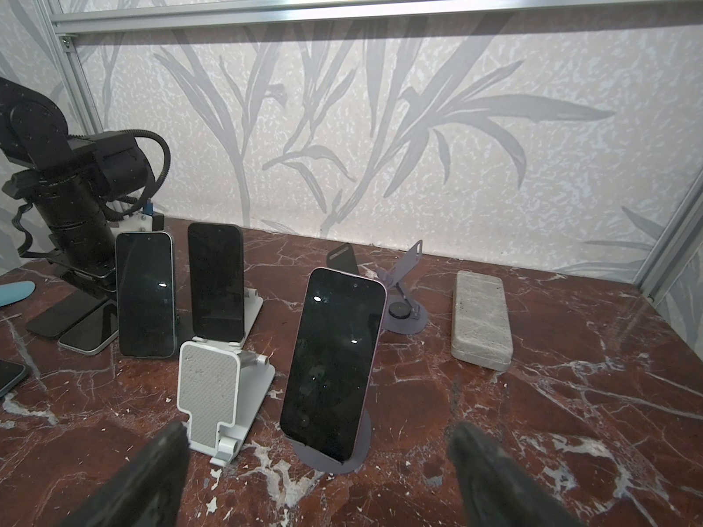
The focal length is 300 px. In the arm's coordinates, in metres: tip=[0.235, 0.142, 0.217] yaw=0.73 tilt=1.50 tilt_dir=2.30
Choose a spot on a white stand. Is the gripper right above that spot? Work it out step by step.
White stand: at (222, 372)
Going straight down, the gripper lands: below the picture
Gap right in the picture ≈ -0.094 m
Gap up in the picture ≈ 0.134 m
Picture right, in the arm's axes = (cos(yaw), sin(yaw)) = (cos(0.73), sin(0.73)) = (0.745, 0.667)
Picture up, in the arm's axes = (-sin(yaw), cos(yaw)) = (-0.667, 0.745)
Move = gap right * picture right + gap up * picture up = -0.094 * (0.745, 0.667) + 0.134 * (-0.667, 0.745) = (-0.159, 0.037) m
Target = tip + move = (0.235, 0.142) + (-0.159, 0.037) = (0.076, 0.179) m
Distance to move = sqrt((-0.159)^2 + 0.037^2) = 0.163 m
Lined up (within 0.02 m)? 0.163 >= 0.02, so no
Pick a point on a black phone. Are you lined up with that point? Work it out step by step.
Black phone: at (342, 312)
Going straight down, the gripper lands: below the picture
Gap right in the picture ≈ 0.018 m
Gap up in the picture ≈ 0.144 m
Picture right, in the arm's axes = (cos(yaw), sin(yaw)) = (cos(0.73), sin(0.73)) = (0.745, 0.667)
Picture up, in the arm's axes = (-sin(yaw), cos(yaw)) = (-0.667, 0.745)
Move = gap right * picture right + gap up * picture up = 0.018 * (0.745, 0.667) + 0.144 * (-0.667, 0.745) = (-0.083, 0.119) m
Target = tip + move = (0.235, 0.142) + (-0.083, 0.119) = (0.152, 0.261) m
Distance to move = sqrt((-0.083)^2 + 0.119^2) = 0.145 m
Lined up (within 0.02 m)? 0.145 >= 0.02, so no
